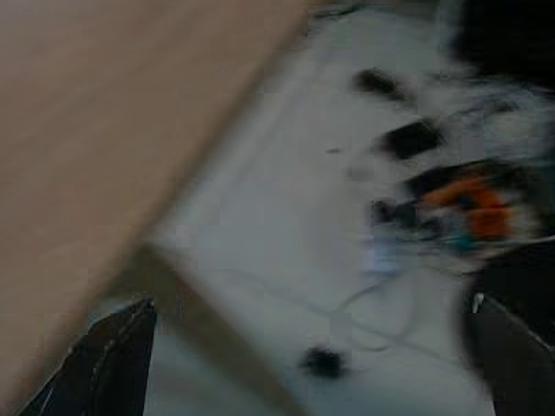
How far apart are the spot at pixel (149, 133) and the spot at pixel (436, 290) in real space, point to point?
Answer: 32.4 inches
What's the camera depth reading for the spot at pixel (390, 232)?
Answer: 41.3 inches
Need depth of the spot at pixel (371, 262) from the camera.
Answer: 39.9 inches
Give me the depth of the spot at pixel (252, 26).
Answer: 11.0 inches
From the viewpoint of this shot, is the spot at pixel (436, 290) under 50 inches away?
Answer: yes
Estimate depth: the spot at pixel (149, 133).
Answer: 9.4 inches
